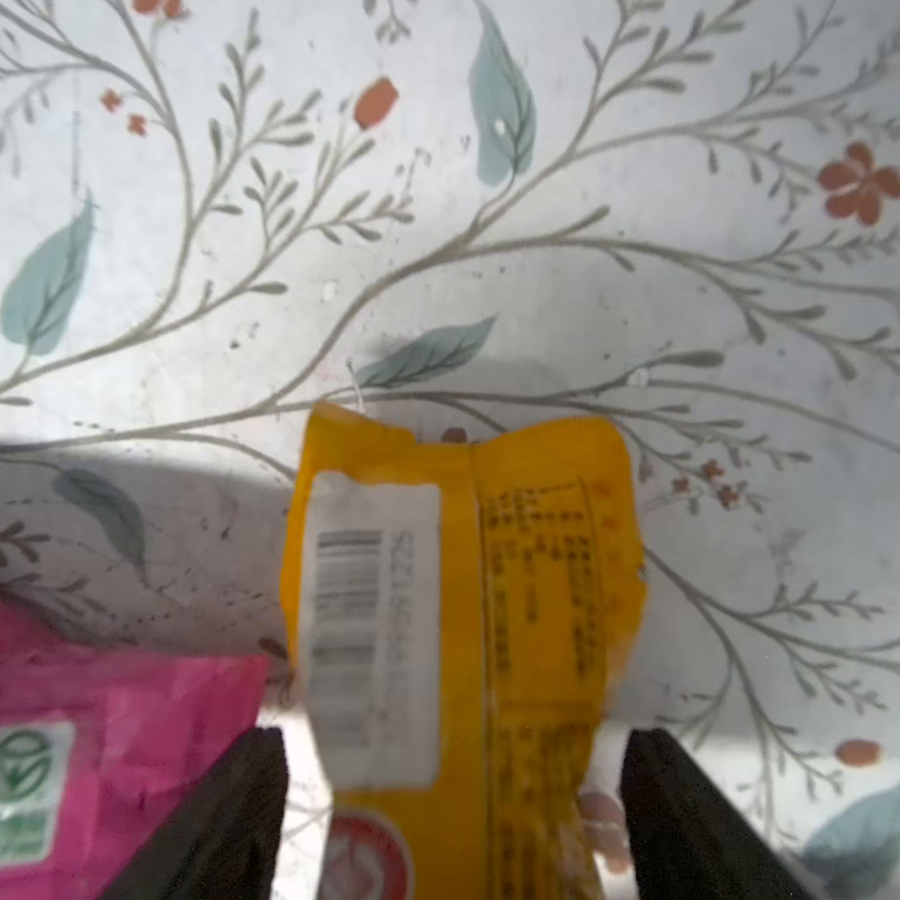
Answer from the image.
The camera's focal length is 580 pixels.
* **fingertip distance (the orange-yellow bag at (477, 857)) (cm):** 2.0
